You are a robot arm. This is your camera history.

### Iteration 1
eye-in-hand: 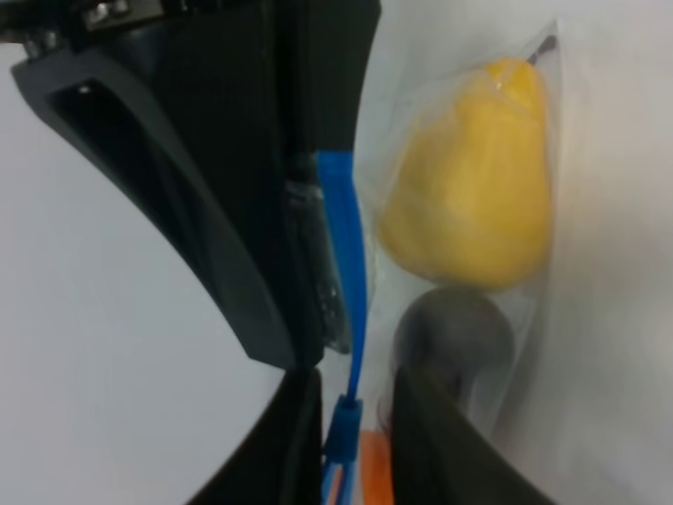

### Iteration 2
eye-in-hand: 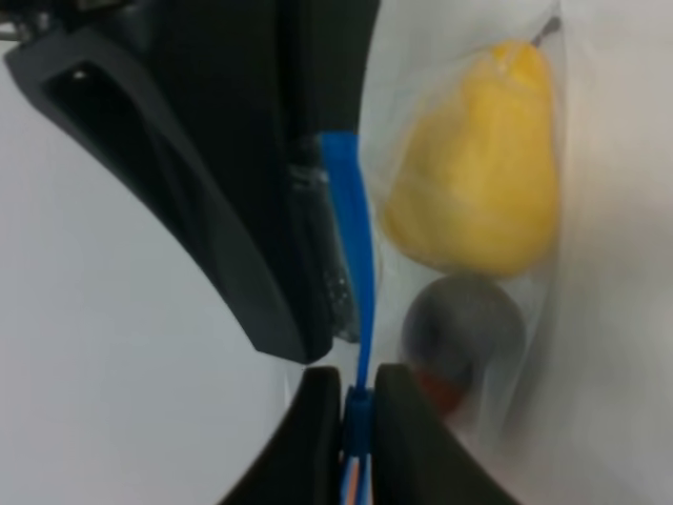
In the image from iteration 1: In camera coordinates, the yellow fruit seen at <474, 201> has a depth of 213 mm.
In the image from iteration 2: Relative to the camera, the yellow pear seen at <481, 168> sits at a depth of 207 mm.
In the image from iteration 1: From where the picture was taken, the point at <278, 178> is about 114 mm away.
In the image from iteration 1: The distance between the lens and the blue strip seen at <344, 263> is 122 mm.
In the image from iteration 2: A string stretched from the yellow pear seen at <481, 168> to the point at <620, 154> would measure 63 mm.
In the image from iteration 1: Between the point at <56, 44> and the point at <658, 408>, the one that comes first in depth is the point at <56, 44>.
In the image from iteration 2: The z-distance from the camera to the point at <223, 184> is 105 mm.
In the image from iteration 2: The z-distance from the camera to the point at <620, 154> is 235 mm.
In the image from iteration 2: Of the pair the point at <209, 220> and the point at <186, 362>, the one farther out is the point at <186, 362>.
